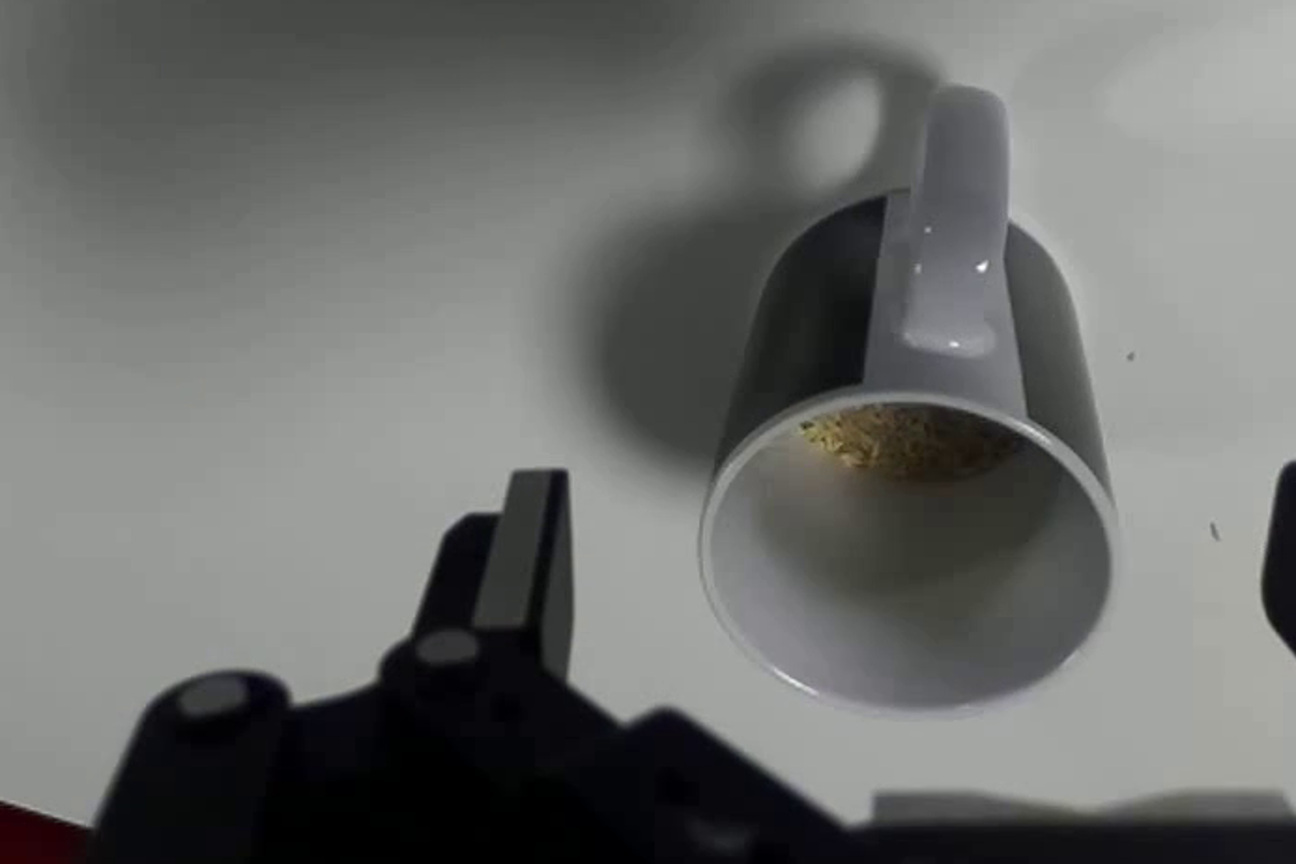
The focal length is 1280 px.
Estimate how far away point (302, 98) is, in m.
0.350
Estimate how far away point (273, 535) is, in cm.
43.9
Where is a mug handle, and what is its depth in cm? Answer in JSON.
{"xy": [954, 303], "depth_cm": 25.3}
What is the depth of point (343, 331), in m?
0.389
